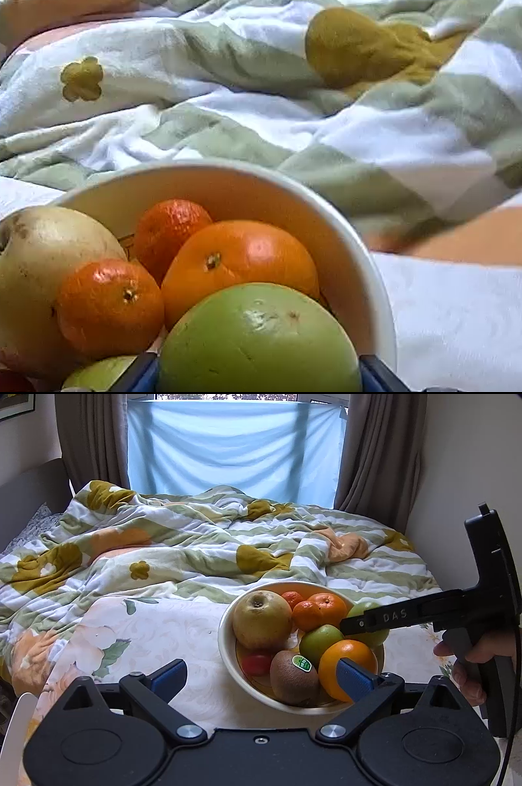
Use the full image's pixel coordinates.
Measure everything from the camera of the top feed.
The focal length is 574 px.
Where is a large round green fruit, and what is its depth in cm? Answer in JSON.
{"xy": [257, 383], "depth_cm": 11.3}
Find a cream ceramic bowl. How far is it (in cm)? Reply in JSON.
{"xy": [365, 261], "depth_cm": 19.8}
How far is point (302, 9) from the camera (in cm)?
61.7
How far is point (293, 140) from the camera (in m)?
0.566
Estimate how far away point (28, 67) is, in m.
0.728
